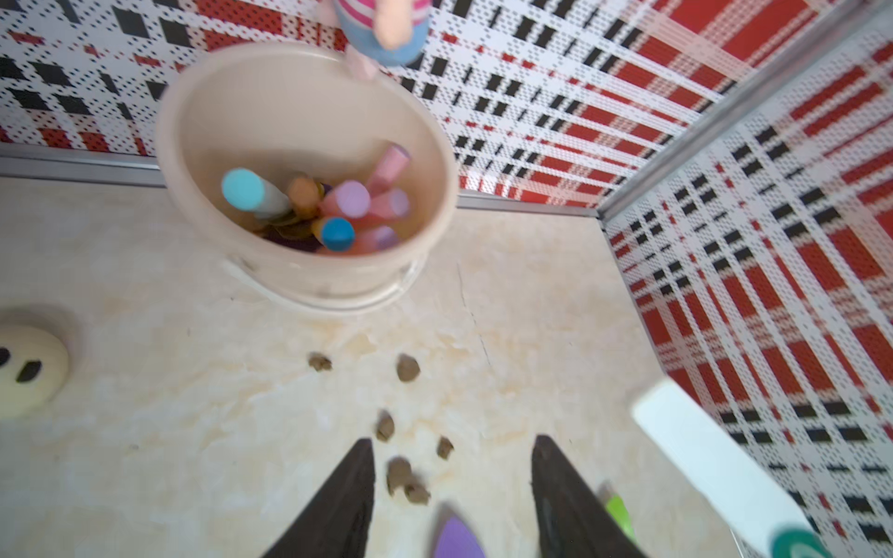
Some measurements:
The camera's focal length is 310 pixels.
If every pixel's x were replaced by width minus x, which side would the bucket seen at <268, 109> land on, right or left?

Right.

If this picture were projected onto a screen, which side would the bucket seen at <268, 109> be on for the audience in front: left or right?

Left.

